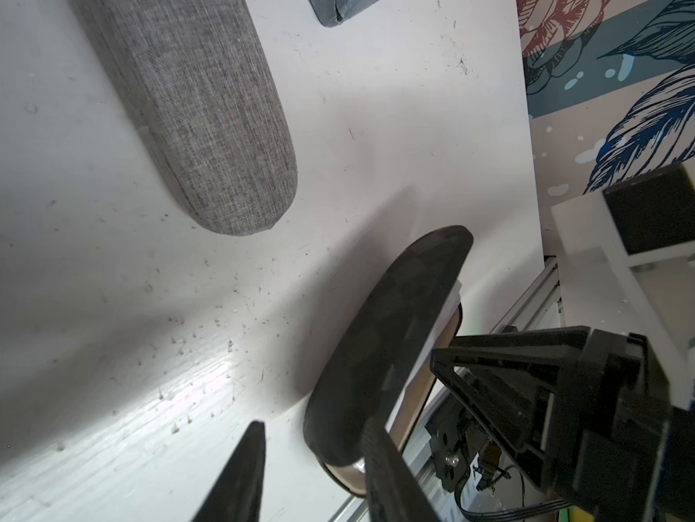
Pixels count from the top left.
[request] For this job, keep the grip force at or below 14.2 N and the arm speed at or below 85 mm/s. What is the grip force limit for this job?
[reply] 14.2 N
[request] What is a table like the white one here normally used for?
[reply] It is used as a flat surface to put things on or work at.
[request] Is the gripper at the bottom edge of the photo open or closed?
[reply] It is open, with a gap between its two fingers.
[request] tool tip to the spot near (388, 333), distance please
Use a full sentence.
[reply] Measured from the fingertips, the spot near (388, 333) is 3.0 inches away.
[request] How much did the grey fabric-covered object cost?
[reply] I can't tell its price from the photo.
